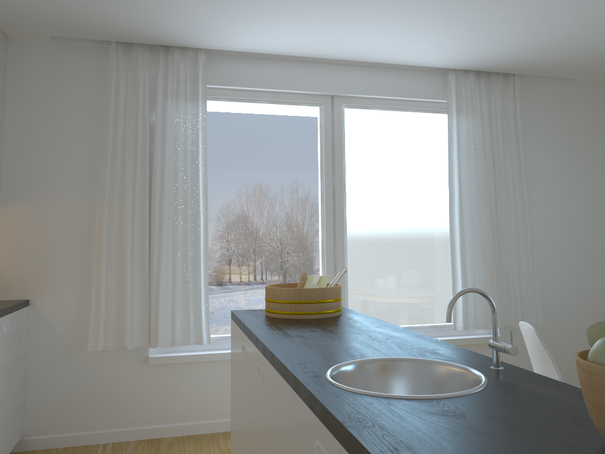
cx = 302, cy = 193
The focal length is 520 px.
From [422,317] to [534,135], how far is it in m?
1.85

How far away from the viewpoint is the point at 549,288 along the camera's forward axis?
173 inches

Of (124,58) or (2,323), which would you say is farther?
(124,58)

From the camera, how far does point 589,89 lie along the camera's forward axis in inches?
185

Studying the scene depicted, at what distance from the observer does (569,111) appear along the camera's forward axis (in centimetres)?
463

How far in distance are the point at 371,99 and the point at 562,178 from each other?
1.84 m

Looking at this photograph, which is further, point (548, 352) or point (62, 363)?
point (62, 363)

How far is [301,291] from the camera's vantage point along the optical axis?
2395mm

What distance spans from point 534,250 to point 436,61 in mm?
1752

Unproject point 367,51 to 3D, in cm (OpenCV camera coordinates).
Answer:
(48, -105, 387)

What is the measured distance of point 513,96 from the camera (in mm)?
4431

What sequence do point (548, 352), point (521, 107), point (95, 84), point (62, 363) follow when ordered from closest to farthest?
point (548, 352), point (62, 363), point (95, 84), point (521, 107)

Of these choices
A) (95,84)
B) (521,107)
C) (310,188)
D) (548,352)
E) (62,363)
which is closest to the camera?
(548,352)

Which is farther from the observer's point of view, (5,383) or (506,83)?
(506,83)

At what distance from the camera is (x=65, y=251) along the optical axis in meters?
3.50

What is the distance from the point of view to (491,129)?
172 inches

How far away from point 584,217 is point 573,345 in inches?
43.1

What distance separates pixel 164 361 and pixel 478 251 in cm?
250

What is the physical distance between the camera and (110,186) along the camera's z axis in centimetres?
356

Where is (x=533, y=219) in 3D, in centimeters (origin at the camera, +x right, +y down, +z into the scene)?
(195, 22, 442)

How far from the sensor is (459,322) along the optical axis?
4072mm

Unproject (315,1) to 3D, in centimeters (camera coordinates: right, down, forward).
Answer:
(8, -113, 306)

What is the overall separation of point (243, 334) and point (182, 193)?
1.61m
